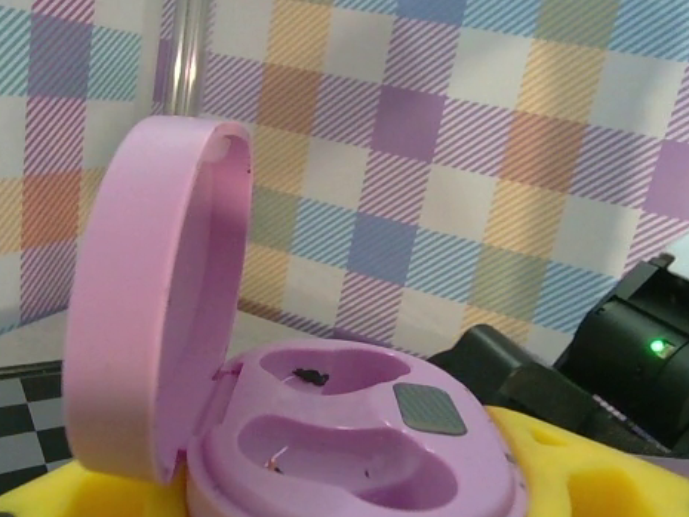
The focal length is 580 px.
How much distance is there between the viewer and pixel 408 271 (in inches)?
31.89

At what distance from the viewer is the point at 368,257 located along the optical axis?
0.82 metres

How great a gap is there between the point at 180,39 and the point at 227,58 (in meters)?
0.07

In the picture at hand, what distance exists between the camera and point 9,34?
57.9 cm

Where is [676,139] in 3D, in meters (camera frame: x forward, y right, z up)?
(0.669, 0.389, 0.139)

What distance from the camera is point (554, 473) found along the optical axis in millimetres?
67

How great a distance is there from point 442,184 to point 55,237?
494 millimetres

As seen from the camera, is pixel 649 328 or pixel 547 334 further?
pixel 547 334

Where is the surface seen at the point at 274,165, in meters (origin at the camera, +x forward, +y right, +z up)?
(0.843, -0.101, 0.136)

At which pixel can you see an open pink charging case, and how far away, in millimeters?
[343,465], 69 millimeters

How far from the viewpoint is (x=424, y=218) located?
78.7 centimetres

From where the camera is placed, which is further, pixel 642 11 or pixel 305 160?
pixel 305 160

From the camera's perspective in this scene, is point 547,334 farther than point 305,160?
No

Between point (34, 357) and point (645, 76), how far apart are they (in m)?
0.75

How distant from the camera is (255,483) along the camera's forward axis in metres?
0.06

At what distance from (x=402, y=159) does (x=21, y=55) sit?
1.516 feet

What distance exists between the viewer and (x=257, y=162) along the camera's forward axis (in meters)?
0.85

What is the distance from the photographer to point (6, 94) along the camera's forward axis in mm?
595
